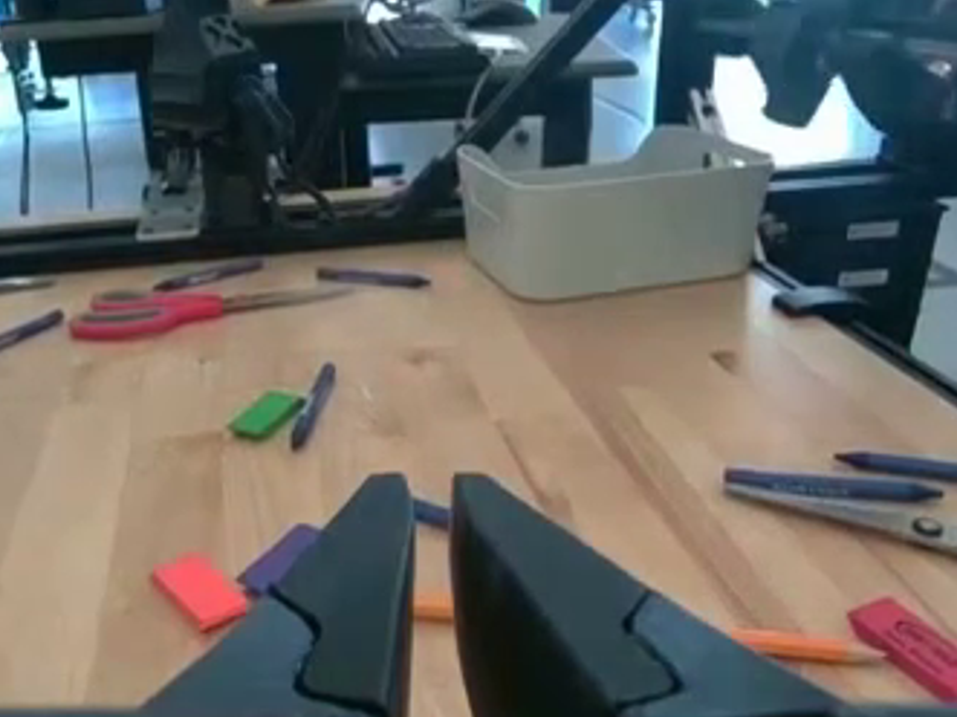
From the camera's view, which side of the green eraser at (270, 411) should I push, left or right, to slide it away from the red eraser at (952, 672)?
right
Supposing the image were spun a quarter turn twice, would the green eraser at (270, 411) lie to the left or right of the red eraser at (952, 672)?
right
If this image loads line by line from the top down, which of the green eraser at (270, 411) or the red eraser at (952, 672) appears on screen first?
the green eraser
Tearing strips off a print of this image starting at its bottom, which of the red eraser at (952, 672) or the green eraser at (270, 411) is torn away first?
the red eraser
